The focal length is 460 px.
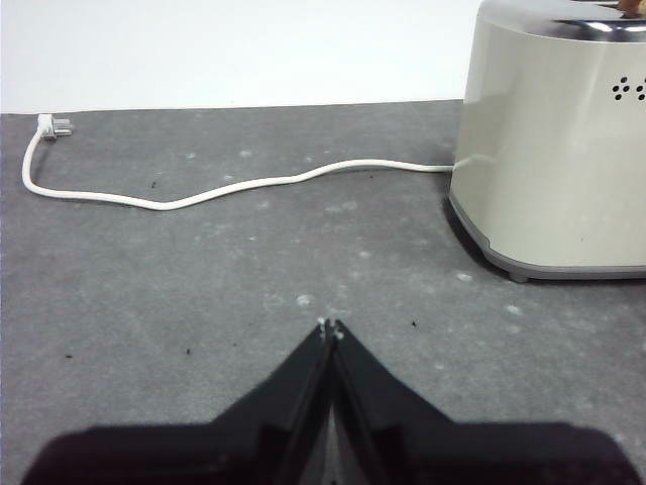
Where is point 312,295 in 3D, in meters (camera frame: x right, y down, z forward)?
(-0.013, 0.038, 0.331)

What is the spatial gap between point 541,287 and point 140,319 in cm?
28.5

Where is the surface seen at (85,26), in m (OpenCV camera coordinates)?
(-0.338, -0.298, 0.634)

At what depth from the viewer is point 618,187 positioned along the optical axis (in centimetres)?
28.7

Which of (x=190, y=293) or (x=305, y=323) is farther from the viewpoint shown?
(x=190, y=293)

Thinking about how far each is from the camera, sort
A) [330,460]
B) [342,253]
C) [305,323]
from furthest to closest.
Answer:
1. [342,253]
2. [305,323]
3. [330,460]

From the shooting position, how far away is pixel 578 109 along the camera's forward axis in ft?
0.869

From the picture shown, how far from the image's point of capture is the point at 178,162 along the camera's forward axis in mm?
534

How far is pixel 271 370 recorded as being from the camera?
0.272 m

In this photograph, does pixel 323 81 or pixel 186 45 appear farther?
pixel 323 81

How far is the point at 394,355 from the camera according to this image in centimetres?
28.3

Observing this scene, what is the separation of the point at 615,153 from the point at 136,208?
1.286ft

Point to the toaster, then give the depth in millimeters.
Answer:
[554,140], 279 millimeters

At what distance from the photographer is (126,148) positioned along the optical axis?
0.570m

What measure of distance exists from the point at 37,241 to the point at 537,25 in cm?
40.5

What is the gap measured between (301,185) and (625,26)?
0.312 metres

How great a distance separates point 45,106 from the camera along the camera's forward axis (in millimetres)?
682

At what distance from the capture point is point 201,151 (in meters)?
0.565
